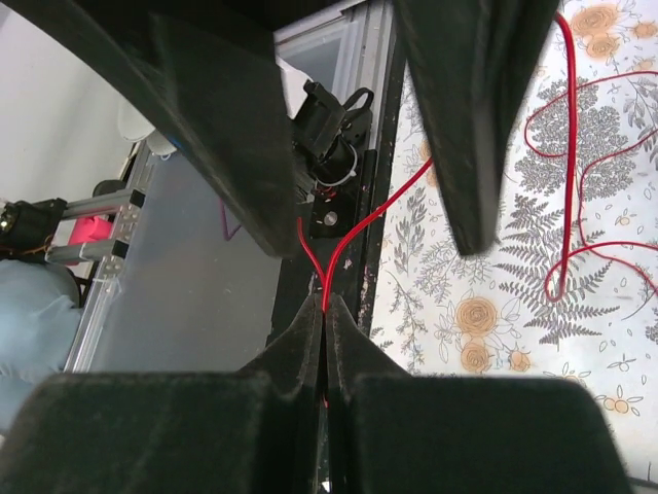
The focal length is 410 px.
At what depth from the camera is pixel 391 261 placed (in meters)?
0.476

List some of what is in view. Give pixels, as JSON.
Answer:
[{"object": "wire", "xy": [355, 232]}]

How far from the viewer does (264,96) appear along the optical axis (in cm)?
12.2

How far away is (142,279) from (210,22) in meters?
0.689

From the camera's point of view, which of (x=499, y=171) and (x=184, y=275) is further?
(x=184, y=275)

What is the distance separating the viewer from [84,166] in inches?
38.61

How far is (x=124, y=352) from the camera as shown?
2.193 feet

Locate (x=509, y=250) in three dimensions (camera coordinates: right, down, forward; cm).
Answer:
(18.4, -0.1, 41.1)

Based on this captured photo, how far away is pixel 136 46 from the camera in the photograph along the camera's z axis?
9.0cm

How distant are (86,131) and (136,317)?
54.7cm

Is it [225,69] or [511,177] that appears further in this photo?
[511,177]

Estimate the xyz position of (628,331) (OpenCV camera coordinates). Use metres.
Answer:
(0.253, 0.068, 0.338)

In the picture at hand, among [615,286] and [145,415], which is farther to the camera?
[615,286]

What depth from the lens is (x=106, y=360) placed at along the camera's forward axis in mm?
688

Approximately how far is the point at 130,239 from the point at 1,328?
26.7 cm

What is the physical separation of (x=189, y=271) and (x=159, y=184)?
9.60 inches

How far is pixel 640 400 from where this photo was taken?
31.9 cm

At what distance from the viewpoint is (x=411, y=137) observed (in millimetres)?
525
